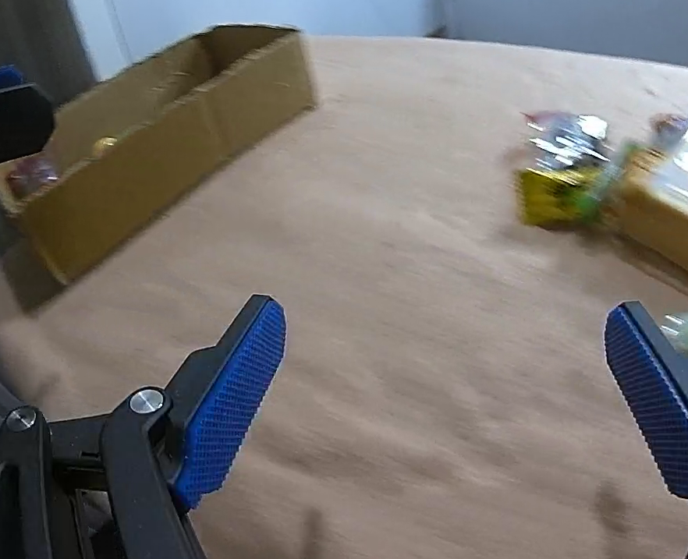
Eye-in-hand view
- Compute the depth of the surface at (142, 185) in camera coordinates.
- ~29.0 cm
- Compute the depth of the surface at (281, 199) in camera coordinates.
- ~29.1 cm
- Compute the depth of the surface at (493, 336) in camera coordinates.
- ~18.6 cm
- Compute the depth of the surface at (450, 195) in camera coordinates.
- ~25.6 cm
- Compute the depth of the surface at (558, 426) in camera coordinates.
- ~15.2 cm
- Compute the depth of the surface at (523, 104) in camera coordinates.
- ~30.5 cm
